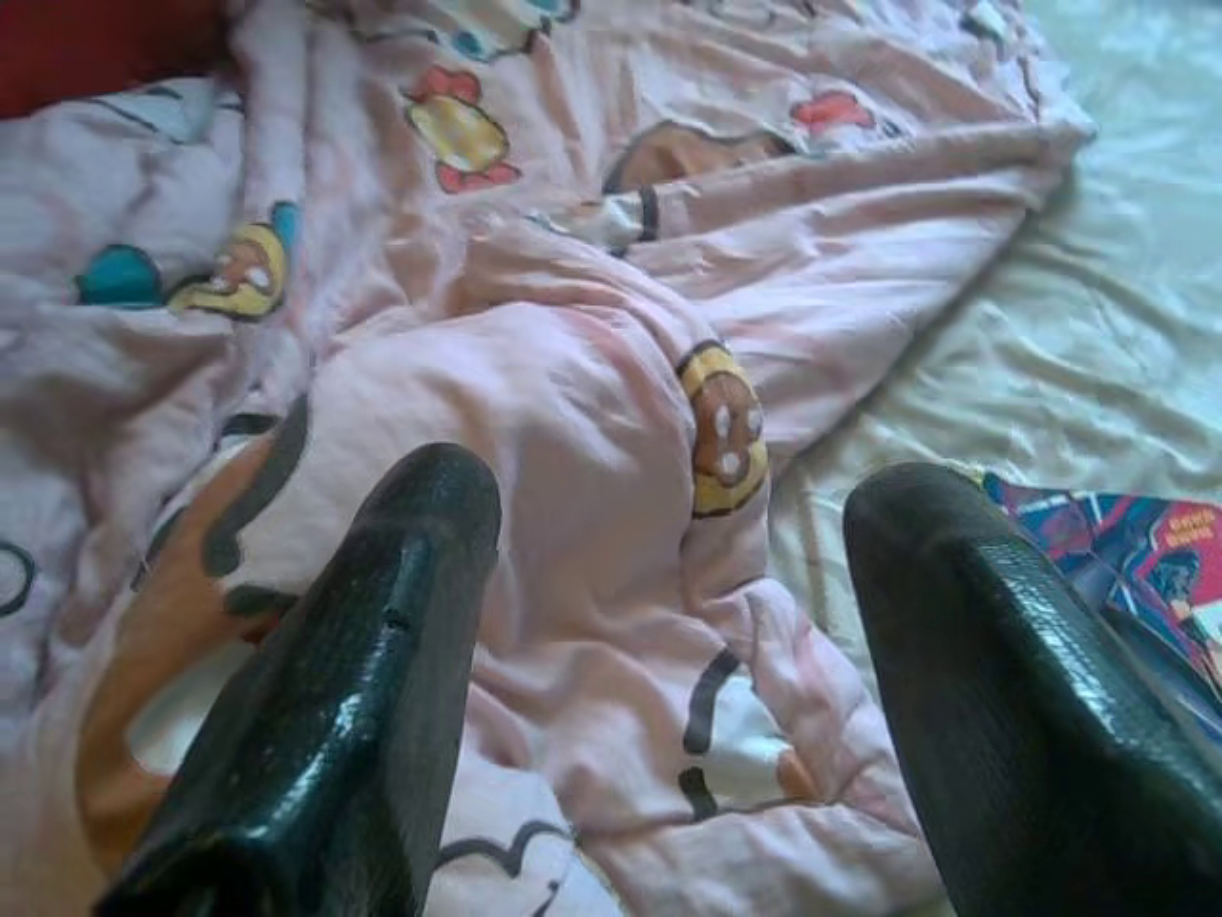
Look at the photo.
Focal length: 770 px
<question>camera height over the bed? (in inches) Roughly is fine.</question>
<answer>14</answer>
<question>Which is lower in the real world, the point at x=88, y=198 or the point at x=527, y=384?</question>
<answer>point at x=88, y=198</answer>
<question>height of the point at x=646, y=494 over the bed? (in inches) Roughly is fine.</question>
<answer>3</answer>
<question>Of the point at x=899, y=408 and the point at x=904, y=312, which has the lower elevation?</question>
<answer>point at x=899, y=408</answer>
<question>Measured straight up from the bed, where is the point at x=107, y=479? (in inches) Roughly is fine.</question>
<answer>2</answer>
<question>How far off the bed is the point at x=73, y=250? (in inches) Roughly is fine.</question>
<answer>4</answer>
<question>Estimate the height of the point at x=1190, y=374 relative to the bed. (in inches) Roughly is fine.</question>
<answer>0</answer>
